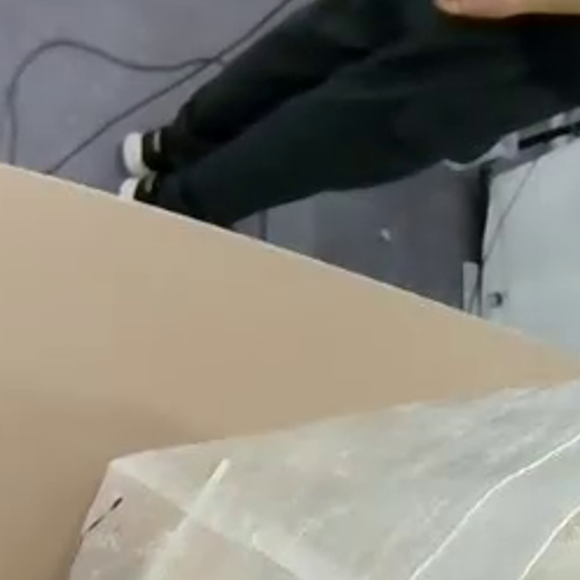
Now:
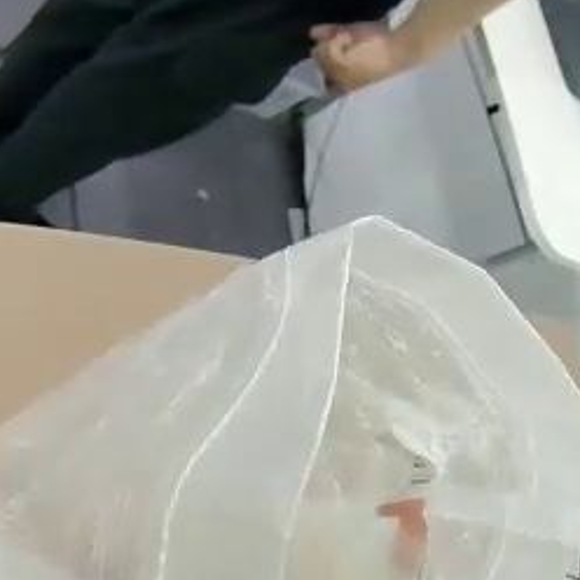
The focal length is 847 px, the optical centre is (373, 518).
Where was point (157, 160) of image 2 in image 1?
[347, 193]
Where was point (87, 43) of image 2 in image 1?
[309, 71]
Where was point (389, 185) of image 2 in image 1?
[565, 256]
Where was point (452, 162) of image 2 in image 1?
out of view
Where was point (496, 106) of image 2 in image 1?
out of view
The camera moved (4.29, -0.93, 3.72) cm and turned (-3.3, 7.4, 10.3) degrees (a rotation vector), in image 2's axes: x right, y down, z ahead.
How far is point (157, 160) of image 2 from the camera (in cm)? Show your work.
Match in image 1: (347, 193)
Lens distortion: too large to triangulate
Depth ~ 163.8 cm
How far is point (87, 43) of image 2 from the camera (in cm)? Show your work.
Match in image 1: (309, 71)
Lens distortion: too large to triangulate
Depth ~ 94.5 cm
